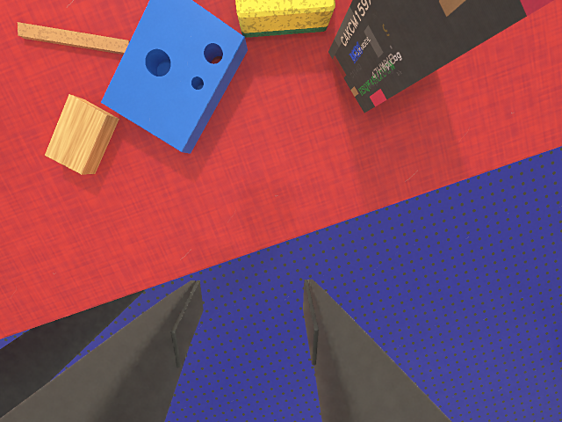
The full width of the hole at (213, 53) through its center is 1.5 centimeters.
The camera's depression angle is 80°.
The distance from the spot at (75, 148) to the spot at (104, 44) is 8.8 centimeters.
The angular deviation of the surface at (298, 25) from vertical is 2°.
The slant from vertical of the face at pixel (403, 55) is 0°.
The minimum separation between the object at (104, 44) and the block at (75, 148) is 4.1 centimeters.
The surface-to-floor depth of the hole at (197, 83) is 1.5 centimeters.
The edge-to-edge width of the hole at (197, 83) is 1.0 centimeters.
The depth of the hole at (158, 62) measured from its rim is 1.9 centimeters.
